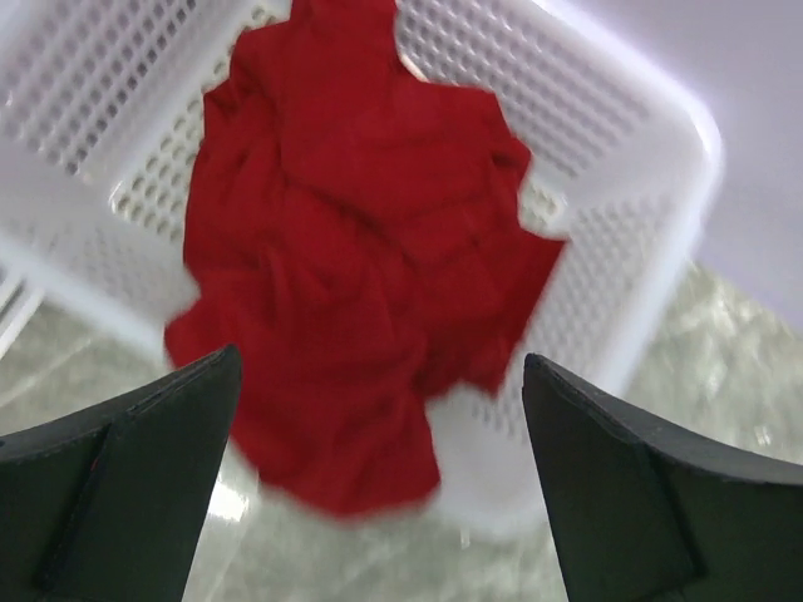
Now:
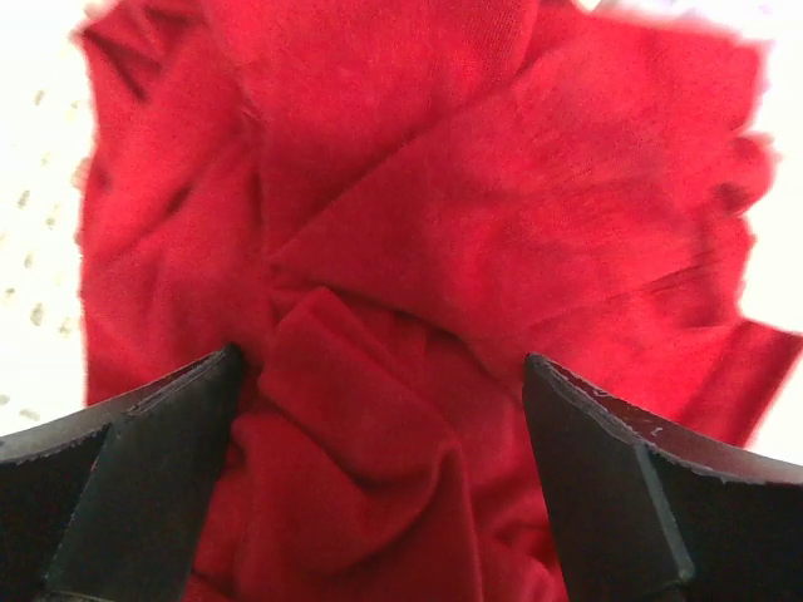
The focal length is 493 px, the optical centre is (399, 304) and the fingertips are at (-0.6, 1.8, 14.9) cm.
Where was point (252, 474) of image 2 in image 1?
[273, 270]
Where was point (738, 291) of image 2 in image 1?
[517, 211]
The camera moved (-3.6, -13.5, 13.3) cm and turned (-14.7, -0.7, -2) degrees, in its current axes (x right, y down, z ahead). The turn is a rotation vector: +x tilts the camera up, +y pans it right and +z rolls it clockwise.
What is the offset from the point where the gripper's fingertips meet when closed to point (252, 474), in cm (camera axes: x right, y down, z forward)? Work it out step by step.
In image 1: (273, 270)
Lens distortion: small
Corrected for the turn = (273, 270) rotated by (14.7, 0.7, 2) degrees = (276, 133)
Disparity in y = 133 − 474 = -341 px
Pixels from centre = 133 − 304 = -171 px
Depth = (focal length × move down − pixels from centre × move ahead) / disparity = (493 × (-13.5) − (-171) × 13.3) / (-341) = (-6655.5 − (-2274.3)) / (-341) = -4381.2 / (-341) = 12.8 cm
Right of the camera = (x − centre x) × depth / focal length = (252 − 399) × 12.8 / 493 = -3.8 cm
Down from the camera = (y − centre y) × depth / focal length = (474 − 304) × 12.8 / 493 = 4.4 cm
Offset = (right, down, depth) − fingertips = (-3.8, 4.4, 12.8) − (-0.6, 1.8, 14.9) = (-3.2, 2.6, -2.1) cm
Between the fingers? maybe
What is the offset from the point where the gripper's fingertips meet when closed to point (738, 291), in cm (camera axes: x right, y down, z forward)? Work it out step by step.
In image 1: (517, 211)
Lens distortion: small
Corrected for the turn = (517, 211) rotated by (14.7, 0.7, 2) degrees = (540, 74)
Disparity in y = 74 − 291 = -217 px
Pixels from centre = 74 − 304 = -230 px
Depth = (focal length × move down − pixels from centre × move ahead) / disparity = (493 × (-13.5) − (-230) × 13.3) / (-217) = (-6655.5 − (-3059)) / (-217) = -3596.5 / (-217) = 16.6 cm
Right of the camera ≈ 11.6 cm
Down from the camera ≈ -0.4 cm
Offset = (right, down, depth) − fingertips = (11.6, -0.4, 16.6) − (-0.6, 1.8, 14.9) = (12.2, -2.2, 1.7) cm
Between the fingers? no
